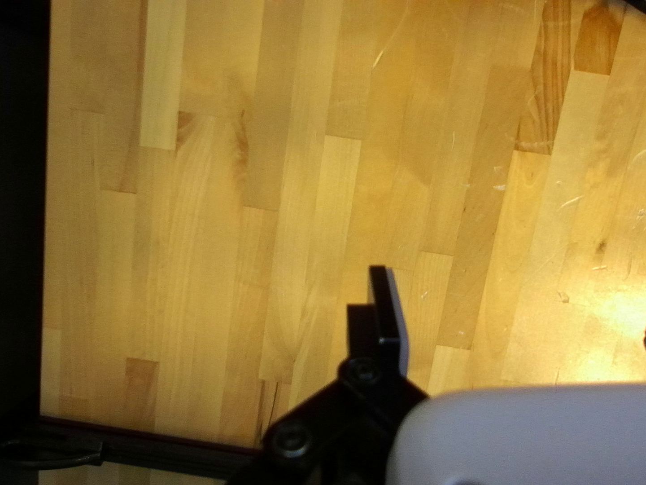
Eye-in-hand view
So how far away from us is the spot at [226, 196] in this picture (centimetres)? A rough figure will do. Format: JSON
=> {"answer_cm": 37}
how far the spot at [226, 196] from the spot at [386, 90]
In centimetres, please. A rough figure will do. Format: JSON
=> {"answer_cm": 15}
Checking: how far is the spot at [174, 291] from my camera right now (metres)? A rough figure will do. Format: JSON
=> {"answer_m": 0.39}
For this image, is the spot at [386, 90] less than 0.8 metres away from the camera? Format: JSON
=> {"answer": true}
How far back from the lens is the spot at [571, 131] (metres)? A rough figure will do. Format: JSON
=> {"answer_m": 0.35}
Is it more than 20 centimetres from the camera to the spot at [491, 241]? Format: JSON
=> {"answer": true}
